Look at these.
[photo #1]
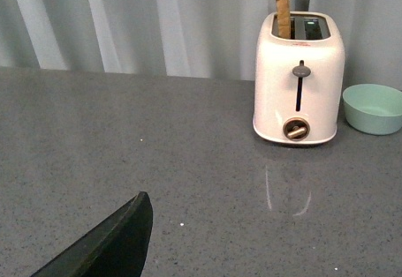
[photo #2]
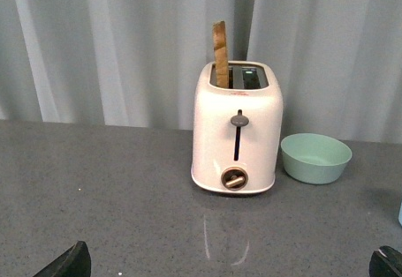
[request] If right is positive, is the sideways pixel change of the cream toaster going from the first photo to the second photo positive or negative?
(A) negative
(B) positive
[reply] A
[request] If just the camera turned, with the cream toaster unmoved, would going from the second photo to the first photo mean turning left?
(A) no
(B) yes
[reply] B
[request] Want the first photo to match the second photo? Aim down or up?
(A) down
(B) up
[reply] B
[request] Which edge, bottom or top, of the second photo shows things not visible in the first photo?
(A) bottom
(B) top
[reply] B
